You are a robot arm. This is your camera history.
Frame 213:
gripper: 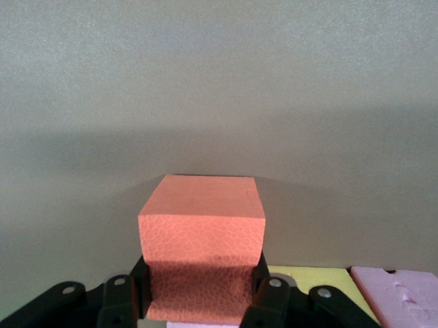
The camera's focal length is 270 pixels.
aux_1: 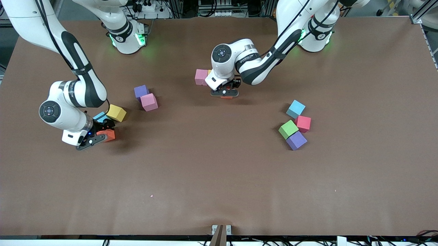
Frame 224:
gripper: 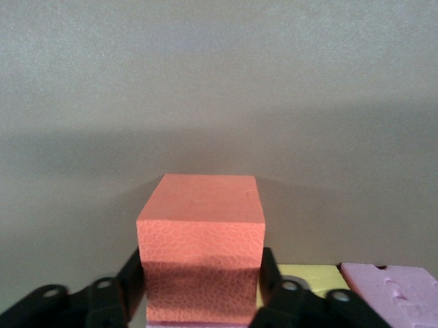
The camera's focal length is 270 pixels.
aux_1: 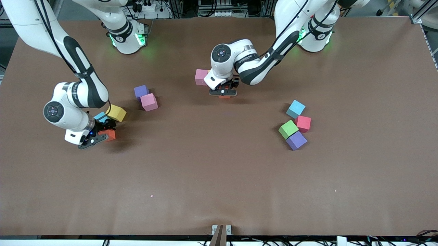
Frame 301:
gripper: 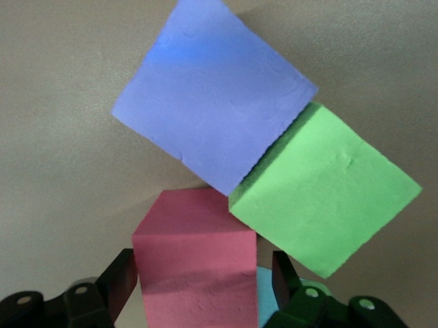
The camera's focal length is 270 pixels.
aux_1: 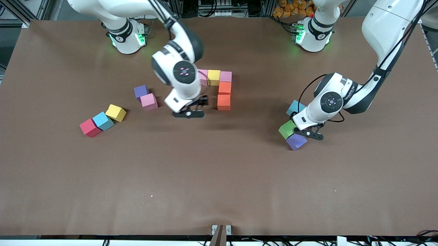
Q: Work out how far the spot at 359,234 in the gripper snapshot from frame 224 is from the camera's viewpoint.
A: 18.5 centimeters
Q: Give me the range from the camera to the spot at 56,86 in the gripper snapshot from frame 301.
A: 16.4 centimeters
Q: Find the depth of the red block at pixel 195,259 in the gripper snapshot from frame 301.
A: 12.6 centimeters
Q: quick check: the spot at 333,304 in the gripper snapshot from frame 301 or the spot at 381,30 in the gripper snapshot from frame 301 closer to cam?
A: the spot at 333,304 in the gripper snapshot from frame 301
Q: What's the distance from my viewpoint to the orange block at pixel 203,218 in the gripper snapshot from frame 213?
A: 12.1 centimeters
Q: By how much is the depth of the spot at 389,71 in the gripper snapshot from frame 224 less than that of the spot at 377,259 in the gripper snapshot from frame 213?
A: 4.3 centimeters
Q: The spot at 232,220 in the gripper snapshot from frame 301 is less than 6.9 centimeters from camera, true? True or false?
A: false
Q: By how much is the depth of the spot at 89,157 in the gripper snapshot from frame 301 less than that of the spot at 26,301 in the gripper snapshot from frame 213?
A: 5.0 centimeters
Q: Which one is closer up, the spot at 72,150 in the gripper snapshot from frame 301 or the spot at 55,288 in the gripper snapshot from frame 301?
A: the spot at 72,150 in the gripper snapshot from frame 301
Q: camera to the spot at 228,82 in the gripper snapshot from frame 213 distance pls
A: 16.4 centimeters
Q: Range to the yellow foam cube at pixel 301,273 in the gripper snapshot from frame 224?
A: 18.5 centimeters
